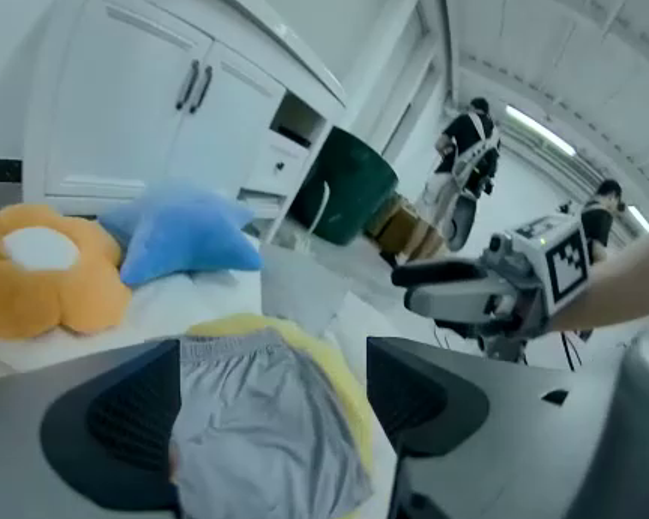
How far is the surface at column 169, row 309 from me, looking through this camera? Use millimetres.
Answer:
324mm
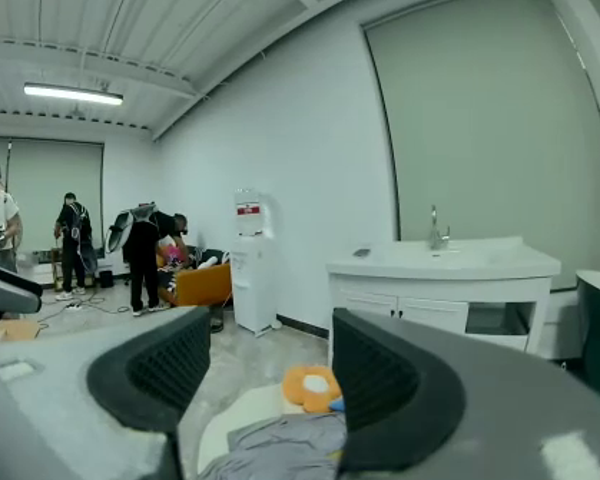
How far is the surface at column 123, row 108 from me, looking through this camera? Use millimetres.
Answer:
2283mm
